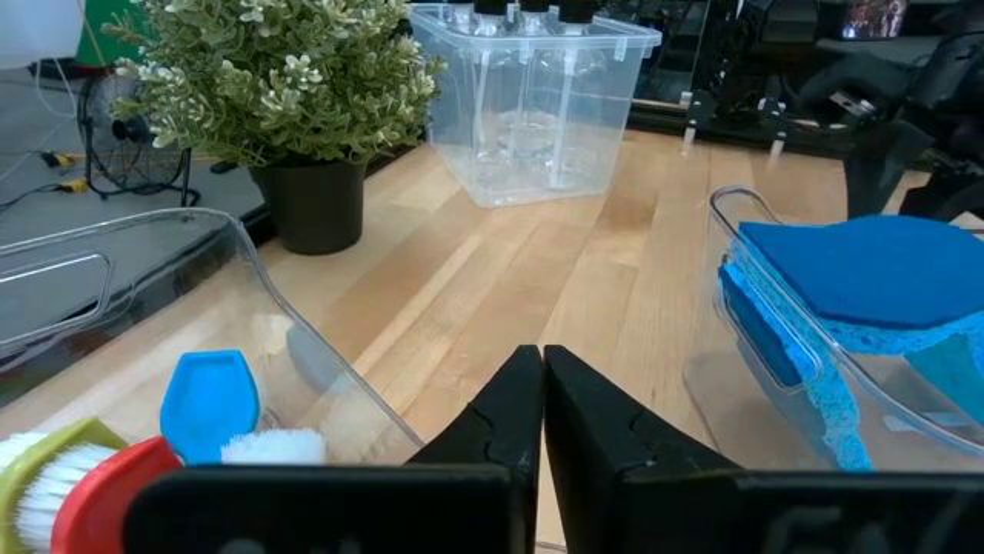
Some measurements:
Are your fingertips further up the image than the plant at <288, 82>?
no
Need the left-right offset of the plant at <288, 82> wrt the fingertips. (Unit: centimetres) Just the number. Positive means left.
12.5
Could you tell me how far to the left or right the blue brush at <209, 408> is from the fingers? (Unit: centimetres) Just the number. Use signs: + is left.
13.8
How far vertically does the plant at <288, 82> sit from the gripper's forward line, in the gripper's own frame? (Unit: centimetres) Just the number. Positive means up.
6.6
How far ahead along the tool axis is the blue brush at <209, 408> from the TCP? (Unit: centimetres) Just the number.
9.1
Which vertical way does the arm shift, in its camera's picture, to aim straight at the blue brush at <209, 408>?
down
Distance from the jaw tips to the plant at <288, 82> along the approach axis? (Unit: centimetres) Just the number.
19.6
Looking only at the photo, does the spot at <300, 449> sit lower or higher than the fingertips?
lower
